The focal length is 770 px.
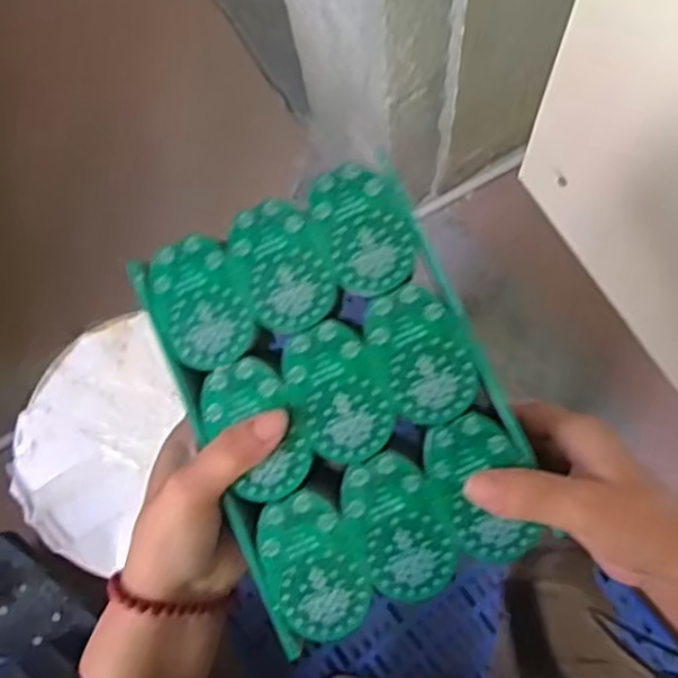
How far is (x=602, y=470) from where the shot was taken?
14.03 inches

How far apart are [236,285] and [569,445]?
0.187 m

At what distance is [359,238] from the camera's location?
0.388m

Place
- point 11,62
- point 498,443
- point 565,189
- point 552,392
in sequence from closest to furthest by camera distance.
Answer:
point 498,443 → point 565,189 → point 552,392 → point 11,62

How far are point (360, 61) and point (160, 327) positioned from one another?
815 millimetres

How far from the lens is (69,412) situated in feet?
2.802

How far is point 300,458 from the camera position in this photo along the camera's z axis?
37.7 centimetres

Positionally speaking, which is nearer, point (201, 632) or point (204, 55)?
point (201, 632)

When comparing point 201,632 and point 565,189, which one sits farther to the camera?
point 565,189

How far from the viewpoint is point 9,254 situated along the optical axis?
5.838 ft

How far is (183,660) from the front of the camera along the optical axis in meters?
0.387

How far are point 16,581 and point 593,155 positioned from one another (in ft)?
3.782

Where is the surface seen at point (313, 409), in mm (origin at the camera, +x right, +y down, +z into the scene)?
(-12, 35, 379)

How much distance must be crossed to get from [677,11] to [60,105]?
5.427ft

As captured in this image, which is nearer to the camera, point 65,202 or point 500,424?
point 500,424

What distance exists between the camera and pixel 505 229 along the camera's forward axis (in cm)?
146.5

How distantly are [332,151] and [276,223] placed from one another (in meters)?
1.185

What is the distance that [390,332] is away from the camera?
0.380 metres

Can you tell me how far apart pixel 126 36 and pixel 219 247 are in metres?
1.699

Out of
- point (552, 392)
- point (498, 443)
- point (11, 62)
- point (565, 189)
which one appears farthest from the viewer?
point (11, 62)

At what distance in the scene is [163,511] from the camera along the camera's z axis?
1.227 feet

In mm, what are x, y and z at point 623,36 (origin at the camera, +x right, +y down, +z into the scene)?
(216, -229, 568)

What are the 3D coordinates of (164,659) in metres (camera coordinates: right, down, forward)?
(-0.085, 0.157, 0.382)
